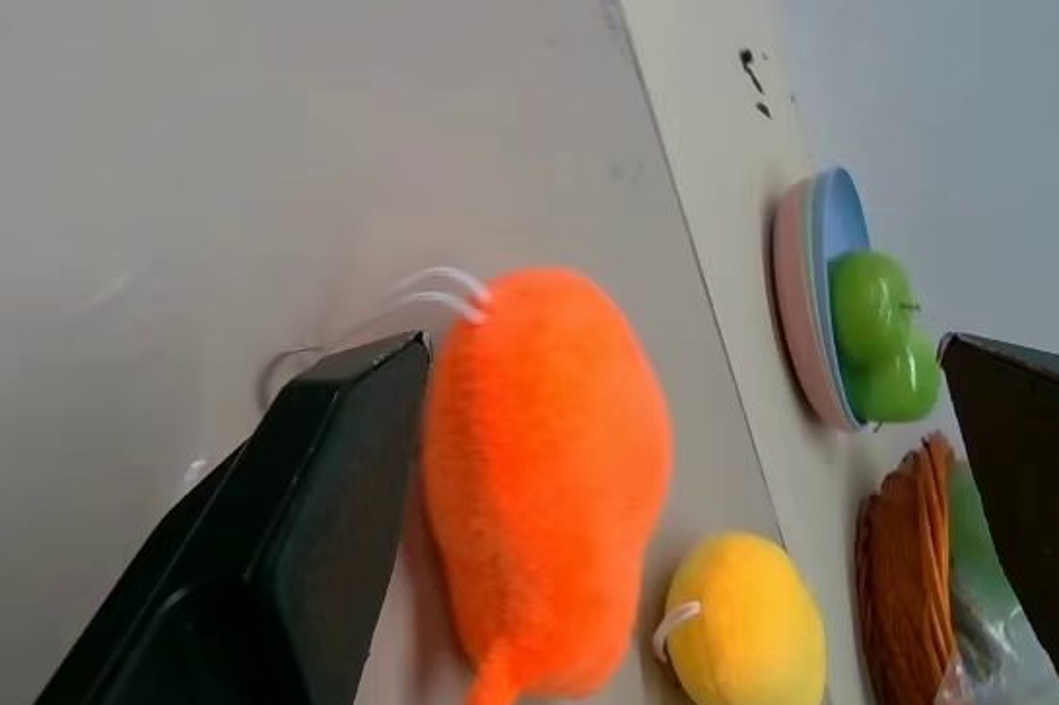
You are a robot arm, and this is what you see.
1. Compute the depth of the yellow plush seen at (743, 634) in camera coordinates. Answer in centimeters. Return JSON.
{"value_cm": 25.1}
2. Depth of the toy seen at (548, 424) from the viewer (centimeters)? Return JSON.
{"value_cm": 16.3}
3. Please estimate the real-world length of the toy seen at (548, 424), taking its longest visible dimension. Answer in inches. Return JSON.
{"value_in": 3.9}
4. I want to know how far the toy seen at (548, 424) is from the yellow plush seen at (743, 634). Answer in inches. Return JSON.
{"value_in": 5.2}
